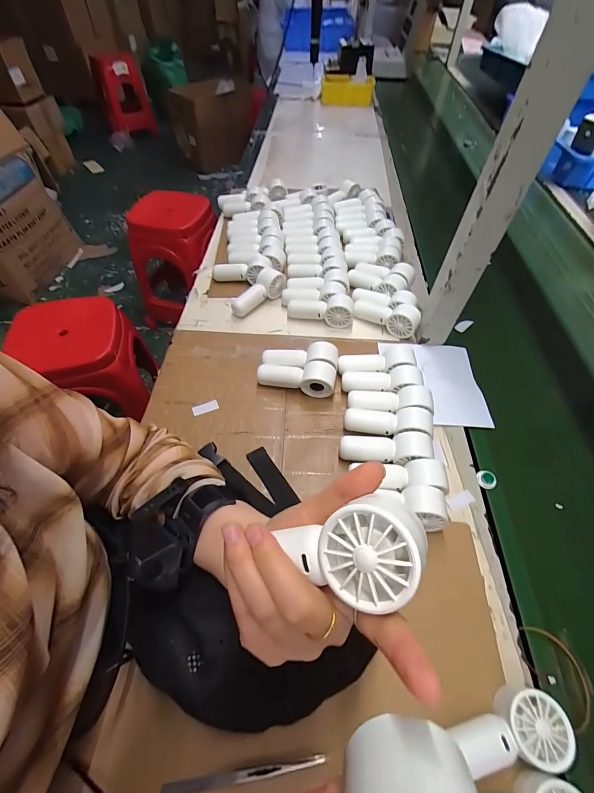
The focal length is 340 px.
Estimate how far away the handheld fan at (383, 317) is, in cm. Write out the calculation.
Edges: (353, 314), (420, 320)
Physical size: about 11.3 cm
Apparent size = sqrt((420 - 353)^2 + (320 - 314)^2) = 67 px
Distance from the camera = focal length * physical size / apparent size = 340 * 11.3 / 67 = 57.3 cm
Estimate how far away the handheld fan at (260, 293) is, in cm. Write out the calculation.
Edges: (281, 272), (236, 317)
Physical size: about 11.3 cm
Apparent size = sqrt((281 - 236)^2 + (317 - 272)^2) = 64 px
Distance from the camera = focal length * physical size / apparent size = 340 * 11.3 / 64 = 60.0 cm
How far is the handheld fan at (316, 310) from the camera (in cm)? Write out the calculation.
Edges: (287, 311), (353, 312)
Physical size: about 11.3 cm
Apparent size = sqrt((353 - 287)^2 + (312 - 311)^2) = 66 px
Distance from the camera = focal length * physical size / apparent size = 340 * 11.3 / 66 = 58.2 cm
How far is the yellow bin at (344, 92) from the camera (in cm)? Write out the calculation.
Edges: (320, 89), (373, 92)
Physical size: about 20.8 cm
Apparent size = sqrt((373 - 320)^2 + (92 - 89)^2) = 53 px
Distance from the camera = focal length * physical size / apparent size = 340 * 20.8 / 53 = 133.4 cm
